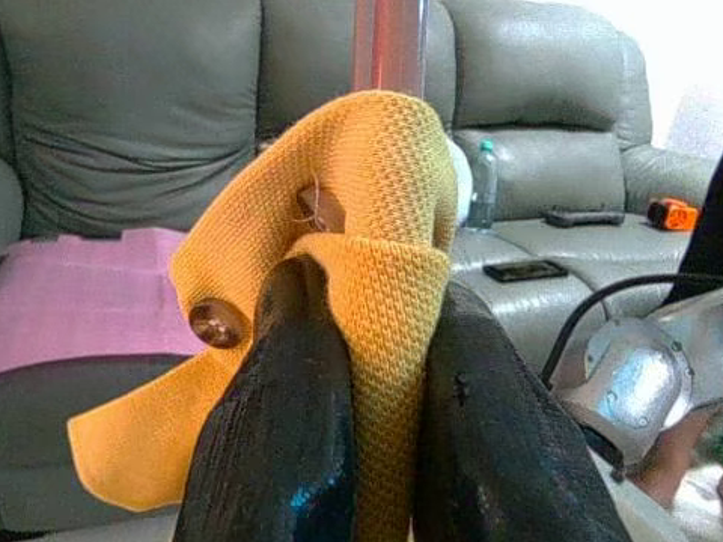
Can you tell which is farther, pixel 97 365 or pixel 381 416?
pixel 97 365

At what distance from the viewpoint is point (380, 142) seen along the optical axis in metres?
0.08

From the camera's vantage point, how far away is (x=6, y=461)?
2.819ft

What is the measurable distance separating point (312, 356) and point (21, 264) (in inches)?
41.89

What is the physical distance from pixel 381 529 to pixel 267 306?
0.098ft

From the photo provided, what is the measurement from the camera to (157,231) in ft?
3.72

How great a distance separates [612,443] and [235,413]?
29.4 centimetres

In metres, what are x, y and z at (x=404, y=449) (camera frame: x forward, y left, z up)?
(0.071, -0.005, -0.021)

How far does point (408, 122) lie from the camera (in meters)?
0.08

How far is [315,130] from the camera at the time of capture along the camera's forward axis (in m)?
0.09

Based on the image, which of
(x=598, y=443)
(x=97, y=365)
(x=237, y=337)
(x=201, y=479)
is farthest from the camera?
(x=97, y=365)

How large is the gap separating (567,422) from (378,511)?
0.02 meters

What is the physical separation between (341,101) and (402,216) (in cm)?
2.2

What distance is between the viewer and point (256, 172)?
0.10 metres

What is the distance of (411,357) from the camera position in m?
0.07

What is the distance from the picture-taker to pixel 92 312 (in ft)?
2.93

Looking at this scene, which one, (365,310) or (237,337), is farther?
(237,337)

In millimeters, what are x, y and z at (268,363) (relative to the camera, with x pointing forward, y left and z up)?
(64, 10, -10)

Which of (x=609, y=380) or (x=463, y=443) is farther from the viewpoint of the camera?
(x=609, y=380)

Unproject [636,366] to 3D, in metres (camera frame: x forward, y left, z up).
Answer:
(0.331, -0.145, -0.051)

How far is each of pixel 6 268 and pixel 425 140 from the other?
3.472 feet

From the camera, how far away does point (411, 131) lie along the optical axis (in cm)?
7.8

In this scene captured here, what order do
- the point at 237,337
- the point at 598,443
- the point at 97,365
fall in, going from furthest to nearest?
1. the point at 97,365
2. the point at 598,443
3. the point at 237,337
